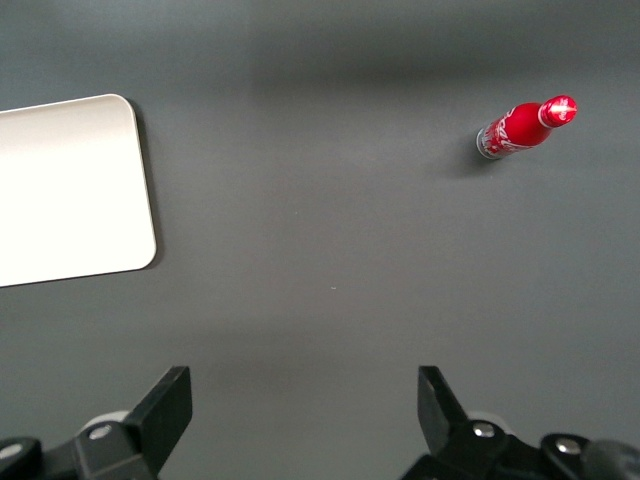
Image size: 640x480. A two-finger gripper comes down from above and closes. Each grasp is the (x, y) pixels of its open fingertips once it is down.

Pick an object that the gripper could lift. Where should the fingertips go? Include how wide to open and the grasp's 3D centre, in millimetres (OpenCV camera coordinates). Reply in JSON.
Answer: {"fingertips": [[531, 97], [551, 141]], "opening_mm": 51, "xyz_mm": [229, -128, 404]}

